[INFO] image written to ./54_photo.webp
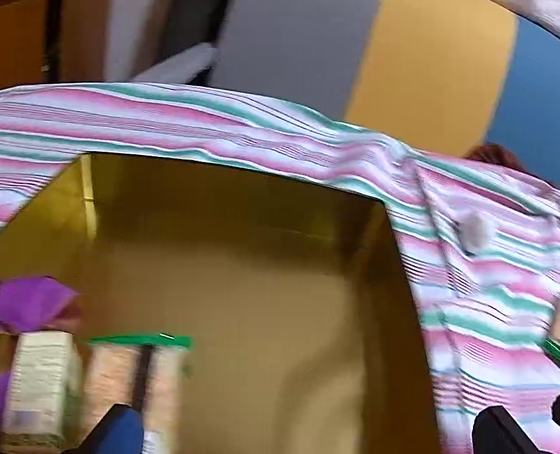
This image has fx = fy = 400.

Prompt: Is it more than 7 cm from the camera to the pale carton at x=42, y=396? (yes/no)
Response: yes

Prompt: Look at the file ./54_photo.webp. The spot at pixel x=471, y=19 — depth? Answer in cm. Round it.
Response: 87 cm

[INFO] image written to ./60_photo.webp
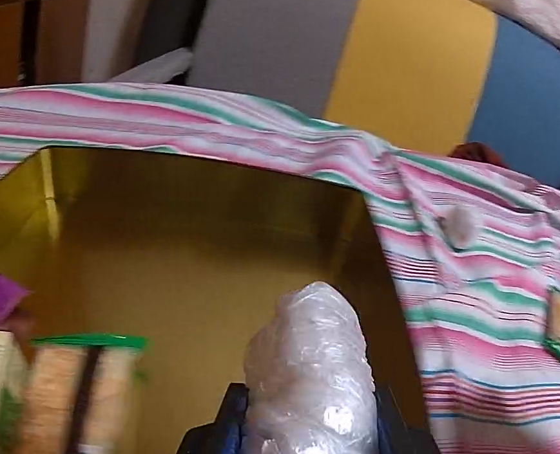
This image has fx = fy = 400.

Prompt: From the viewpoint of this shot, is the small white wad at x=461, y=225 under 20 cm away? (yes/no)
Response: no

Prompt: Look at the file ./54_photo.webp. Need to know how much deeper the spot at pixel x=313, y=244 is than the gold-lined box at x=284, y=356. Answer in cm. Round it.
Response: 10 cm

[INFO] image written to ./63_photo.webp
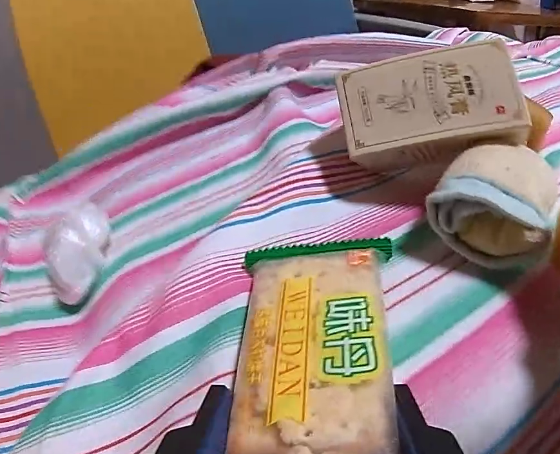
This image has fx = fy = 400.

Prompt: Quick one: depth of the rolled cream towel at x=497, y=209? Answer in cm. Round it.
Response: 14 cm

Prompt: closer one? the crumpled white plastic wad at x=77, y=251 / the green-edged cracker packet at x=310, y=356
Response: the green-edged cracker packet

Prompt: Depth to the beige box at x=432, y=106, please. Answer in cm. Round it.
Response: 18 cm

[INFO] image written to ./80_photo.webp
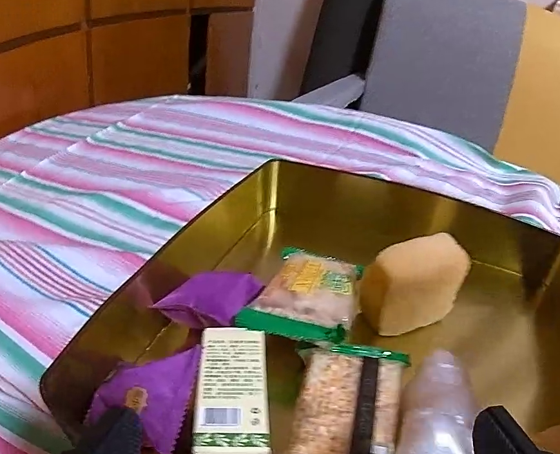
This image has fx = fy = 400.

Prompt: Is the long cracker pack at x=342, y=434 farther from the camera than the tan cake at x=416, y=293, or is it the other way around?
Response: the tan cake

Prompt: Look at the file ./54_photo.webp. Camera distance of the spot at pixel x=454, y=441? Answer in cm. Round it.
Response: 20 cm

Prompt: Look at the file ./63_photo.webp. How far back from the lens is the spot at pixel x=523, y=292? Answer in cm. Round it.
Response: 14 cm

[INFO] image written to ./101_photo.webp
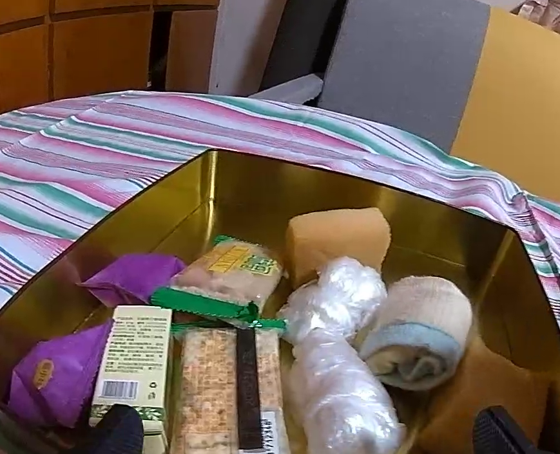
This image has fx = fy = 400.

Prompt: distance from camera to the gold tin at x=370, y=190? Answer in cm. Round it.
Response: 32 cm

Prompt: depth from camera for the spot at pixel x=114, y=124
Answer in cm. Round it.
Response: 52 cm

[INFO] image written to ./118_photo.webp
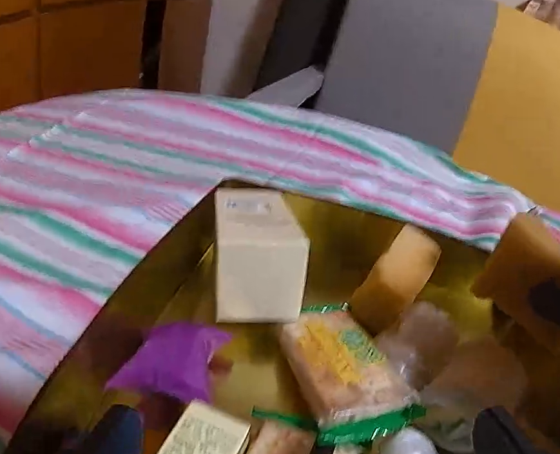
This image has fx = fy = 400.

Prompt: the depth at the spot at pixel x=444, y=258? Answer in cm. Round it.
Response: 29 cm

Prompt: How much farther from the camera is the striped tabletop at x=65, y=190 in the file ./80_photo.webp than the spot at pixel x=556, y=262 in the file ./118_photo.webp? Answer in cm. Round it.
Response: 21 cm

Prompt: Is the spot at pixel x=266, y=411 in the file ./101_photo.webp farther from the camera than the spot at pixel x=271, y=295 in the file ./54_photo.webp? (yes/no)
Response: no

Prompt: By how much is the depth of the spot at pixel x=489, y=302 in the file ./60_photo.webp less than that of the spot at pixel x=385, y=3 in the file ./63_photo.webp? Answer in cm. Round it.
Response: 72 cm

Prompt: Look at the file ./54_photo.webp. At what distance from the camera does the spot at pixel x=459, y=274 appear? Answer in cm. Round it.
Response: 35 cm

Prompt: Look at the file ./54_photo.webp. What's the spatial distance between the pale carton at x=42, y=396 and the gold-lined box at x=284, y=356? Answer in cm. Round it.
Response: 15 cm

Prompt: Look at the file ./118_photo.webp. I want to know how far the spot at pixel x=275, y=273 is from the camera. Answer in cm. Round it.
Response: 22 cm

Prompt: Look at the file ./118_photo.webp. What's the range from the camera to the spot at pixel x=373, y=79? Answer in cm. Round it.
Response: 94 cm

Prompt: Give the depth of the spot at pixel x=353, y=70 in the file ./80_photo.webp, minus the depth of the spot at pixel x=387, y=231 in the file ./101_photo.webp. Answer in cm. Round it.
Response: 85 cm

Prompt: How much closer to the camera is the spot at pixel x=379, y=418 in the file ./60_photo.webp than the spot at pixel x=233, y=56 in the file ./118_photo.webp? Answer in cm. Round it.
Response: 123 cm

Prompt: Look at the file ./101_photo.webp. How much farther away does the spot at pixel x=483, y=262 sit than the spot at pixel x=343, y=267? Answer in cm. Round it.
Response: 9 cm

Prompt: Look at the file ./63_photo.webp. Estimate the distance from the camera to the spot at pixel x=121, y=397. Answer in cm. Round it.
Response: 13 cm

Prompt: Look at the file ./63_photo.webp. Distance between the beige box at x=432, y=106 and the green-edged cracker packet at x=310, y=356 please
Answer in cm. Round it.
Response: 14 cm

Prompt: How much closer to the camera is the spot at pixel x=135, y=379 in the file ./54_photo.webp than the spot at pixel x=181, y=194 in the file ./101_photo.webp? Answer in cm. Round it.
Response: 13 cm

